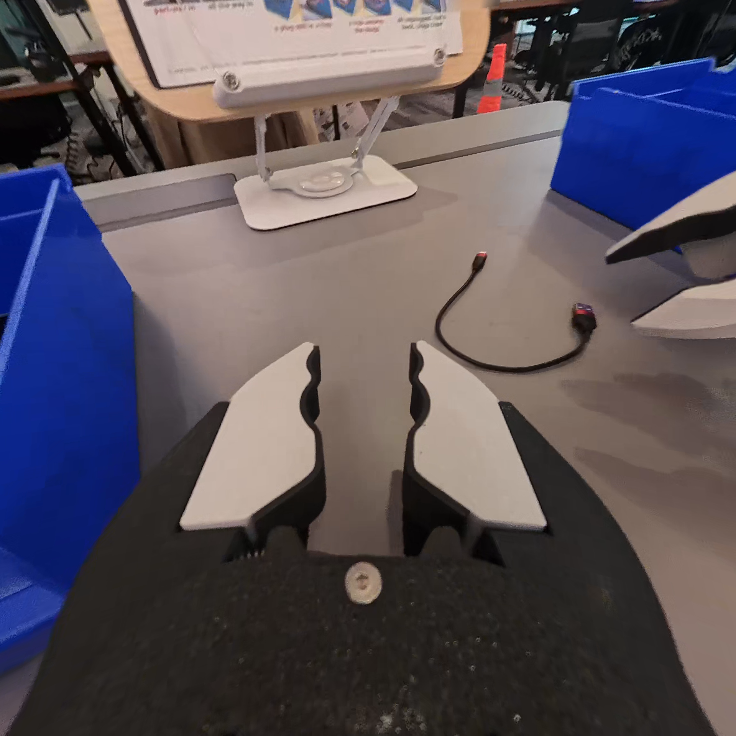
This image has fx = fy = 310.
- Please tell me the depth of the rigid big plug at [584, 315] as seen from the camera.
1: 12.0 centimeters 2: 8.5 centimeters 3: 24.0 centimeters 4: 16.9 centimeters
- 3
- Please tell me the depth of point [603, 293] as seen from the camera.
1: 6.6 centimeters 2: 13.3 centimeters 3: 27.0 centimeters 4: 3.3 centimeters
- 3
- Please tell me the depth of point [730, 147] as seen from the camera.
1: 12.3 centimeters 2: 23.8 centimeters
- 2
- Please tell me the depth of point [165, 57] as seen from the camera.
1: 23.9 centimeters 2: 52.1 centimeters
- 1
